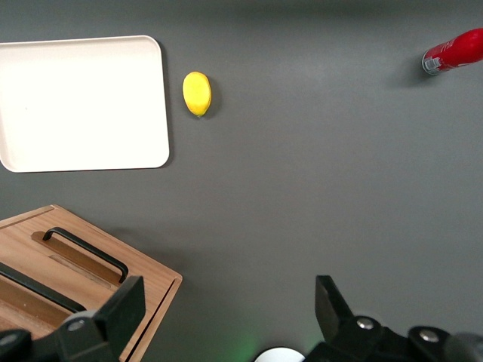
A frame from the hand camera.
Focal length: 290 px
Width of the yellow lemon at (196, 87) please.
2.1 inches
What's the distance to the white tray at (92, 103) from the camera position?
24.0 inches
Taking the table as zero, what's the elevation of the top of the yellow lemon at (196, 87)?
1.4 inches
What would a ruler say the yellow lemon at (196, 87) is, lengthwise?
3.4 inches
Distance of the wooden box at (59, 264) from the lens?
20.0 inches
